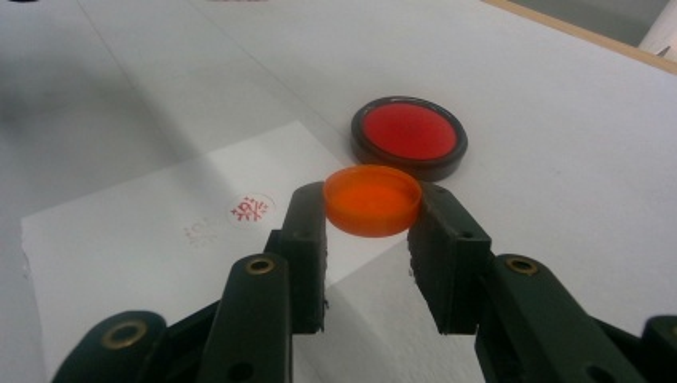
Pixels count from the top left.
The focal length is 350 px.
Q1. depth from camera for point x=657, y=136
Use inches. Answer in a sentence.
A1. Point x=657, y=136 lies at roughly 9.3 in from the camera.

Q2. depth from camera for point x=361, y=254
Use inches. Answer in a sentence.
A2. Point x=361, y=254 lies at roughly 6.2 in from the camera.

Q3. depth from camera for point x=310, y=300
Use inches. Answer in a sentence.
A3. Point x=310, y=300 lies at roughly 2.6 in from the camera.

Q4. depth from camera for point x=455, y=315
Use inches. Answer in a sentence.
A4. Point x=455, y=315 lies at roughly 2.7 in from the camera.

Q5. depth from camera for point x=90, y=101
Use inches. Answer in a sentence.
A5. Point x=90, y=101 lies at roughly 8.8 in from the camera.

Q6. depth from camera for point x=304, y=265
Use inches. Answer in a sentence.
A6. Point x=304, y=265 lies at roughly 2.5 in from the camera.

